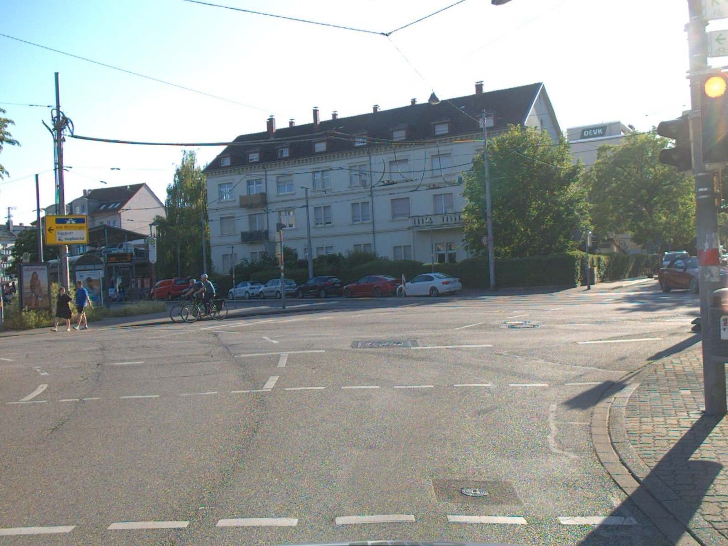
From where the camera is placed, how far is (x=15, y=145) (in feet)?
107

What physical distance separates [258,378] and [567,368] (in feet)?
14.4

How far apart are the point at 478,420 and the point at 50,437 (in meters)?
4.19

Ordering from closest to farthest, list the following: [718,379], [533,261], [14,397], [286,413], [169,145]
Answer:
[286,413], [718,379], [14,397], [169,145], [533,261]

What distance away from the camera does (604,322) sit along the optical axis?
16889mm

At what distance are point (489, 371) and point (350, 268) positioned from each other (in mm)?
45873

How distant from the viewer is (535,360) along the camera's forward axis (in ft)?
36.9

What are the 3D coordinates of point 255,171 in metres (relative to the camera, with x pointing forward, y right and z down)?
(78.60, -11.56, -10.34)

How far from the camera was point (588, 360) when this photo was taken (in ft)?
36.5

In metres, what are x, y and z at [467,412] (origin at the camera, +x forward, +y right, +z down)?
(7.67, 1.07, 1.39)

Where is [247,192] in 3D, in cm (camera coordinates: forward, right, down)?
(7922, -1257, -827)

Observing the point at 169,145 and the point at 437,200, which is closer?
the point at 169,145

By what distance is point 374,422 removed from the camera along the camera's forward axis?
285 inches

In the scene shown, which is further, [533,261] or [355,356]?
[533,261]

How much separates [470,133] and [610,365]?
189ft

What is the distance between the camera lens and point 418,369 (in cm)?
1073

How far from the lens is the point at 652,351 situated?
38.5 ft

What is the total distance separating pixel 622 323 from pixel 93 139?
81.2 ft

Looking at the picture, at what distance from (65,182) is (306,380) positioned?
26.3m

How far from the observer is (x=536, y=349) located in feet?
40.9

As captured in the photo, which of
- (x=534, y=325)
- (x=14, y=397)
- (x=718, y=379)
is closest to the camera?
(x=718, y=379)

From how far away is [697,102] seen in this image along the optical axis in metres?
7.07

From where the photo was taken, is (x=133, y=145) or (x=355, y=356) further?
(x=133, y=145)
